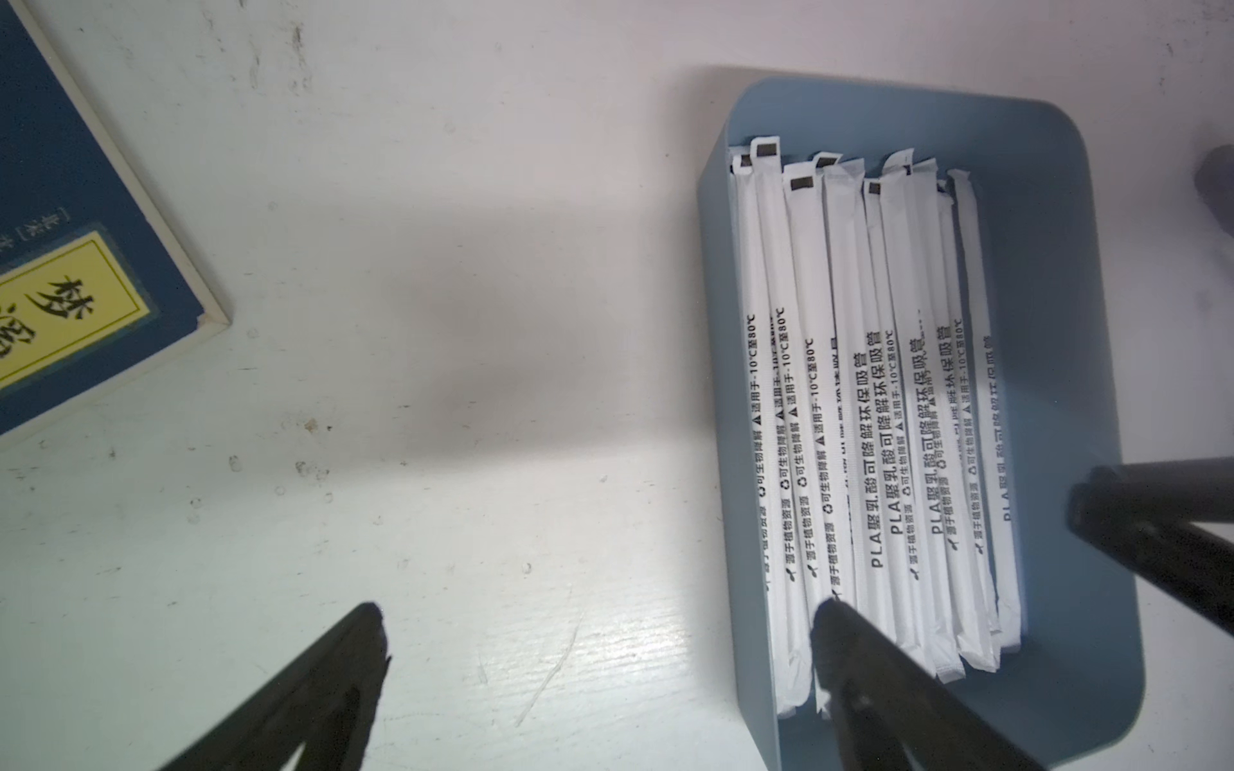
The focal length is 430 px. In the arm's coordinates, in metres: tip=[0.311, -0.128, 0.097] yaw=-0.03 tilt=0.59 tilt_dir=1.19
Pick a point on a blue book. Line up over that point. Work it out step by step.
Blue book: pixel (109, 303)
Spot straight below the gripper: (564, 525)
Error right in the image: about -0.153 m
Error up in the image: about 0.078 m
Image right, in the arm's axes = (cos(yaw), sin(yaw)) = (cos(-0.03), sin(-0.03)) = (1.000, -0.030)
Image up, in the arm's axes = (-sin(yaw), cos(yaw)) = (0.030, 1.000)
Move = error right * image right + error up * image up = -0.153 * (1.000, -0.030) + 0.078 * (0.030, 1.000) = (-0.151, 0.083) m
Target = tip + move = (0.311, -0.128) + (-0.151, 0.083) = (0.160, -0.045) m
Length of the move = sqrt((-0.151)^2 + 0.083^2) = 0.172 m
Lined up before the move (within 0.02 m)? 0.172 >= 0.02, so no
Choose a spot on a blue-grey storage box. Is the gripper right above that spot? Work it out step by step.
Blue-grey storage box: pixel (1064, 694)
Spot straight below the gripper: (564, 525)
Error right in the image: about 0.238 m
Error up in the image: about -0.085 m
Image right, in the arm's axes = (cos(yaw), sin(yaw)) = (cos(-0.03), sin(-0.03)) = (1.000, -0.030)
Image up, in the arm's axes = (-sin(yaw), cos(yaw)) = (0.030, 1.000)
Move = error right * image right + error up * image up = 0.238 * (1.000, -0.030) + (-0.085) * (0.030, 1.000) = (0.235, -0.092) m
Target = tip + move = (0.311, -0.128) + (0.235, -0.092) = (0.546, -0.220) m
Length of the move = sqrt(0.235^2 + (-0.092)^2) = 0.252 m
Lined up (within 0.02 m)? 0.252 >= 0.02, so no
